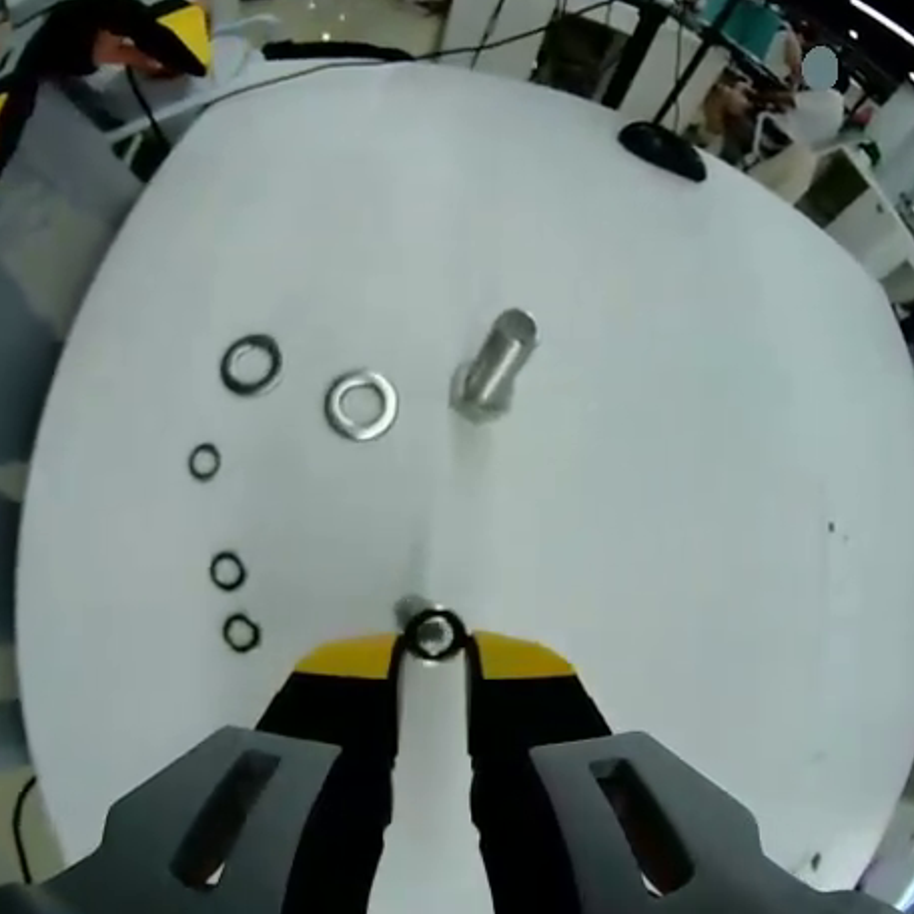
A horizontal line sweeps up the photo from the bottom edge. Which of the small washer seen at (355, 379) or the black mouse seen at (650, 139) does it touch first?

the small washer

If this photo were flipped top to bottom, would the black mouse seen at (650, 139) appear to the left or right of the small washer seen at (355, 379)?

right

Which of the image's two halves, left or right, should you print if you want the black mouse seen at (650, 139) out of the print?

left

